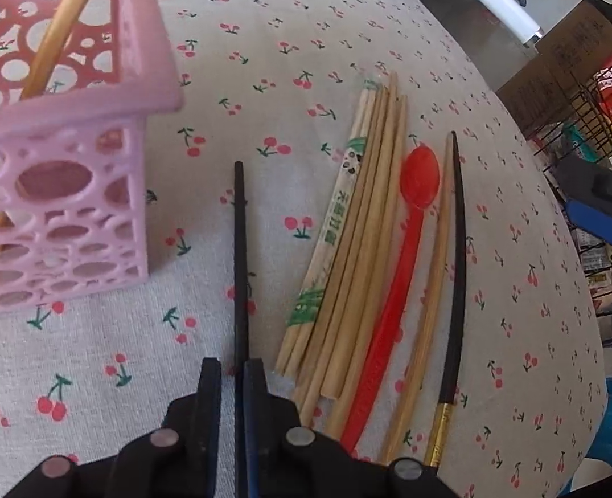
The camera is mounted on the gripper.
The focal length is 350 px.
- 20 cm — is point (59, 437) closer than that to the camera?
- Yes.
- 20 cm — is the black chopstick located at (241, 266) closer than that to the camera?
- Yes.
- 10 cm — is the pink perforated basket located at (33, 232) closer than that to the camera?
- Yes.
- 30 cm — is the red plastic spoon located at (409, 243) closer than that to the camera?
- Yes.
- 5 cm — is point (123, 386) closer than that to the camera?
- No.
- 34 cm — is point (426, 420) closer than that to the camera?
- Yes.
